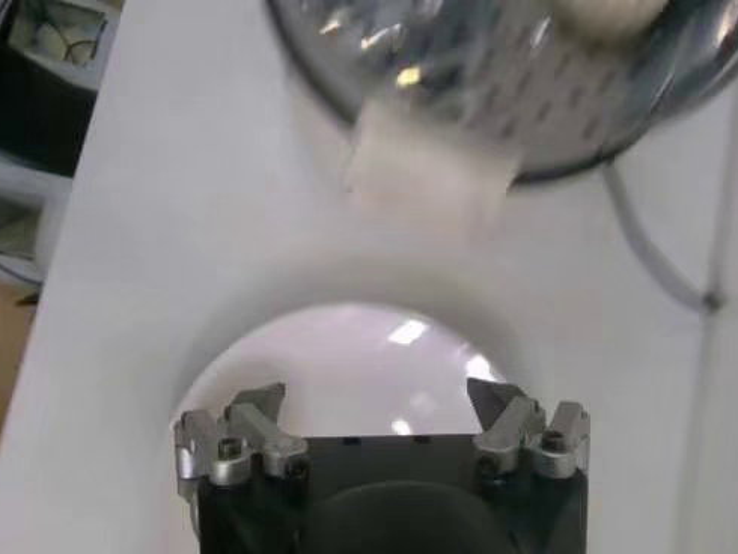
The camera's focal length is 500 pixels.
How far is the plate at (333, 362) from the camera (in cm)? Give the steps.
Real size ≈ 23.7 cm
Opposite edges: (207, 371), (491, 371)
Size in pixels = 491 - 207 = 284 px
Depth = focal length · real size / size in pixels = 500 · 23.7 / 284 = 41.7 cm
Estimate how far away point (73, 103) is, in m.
0.892
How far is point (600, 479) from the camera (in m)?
0.448
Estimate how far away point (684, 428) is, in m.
0.460
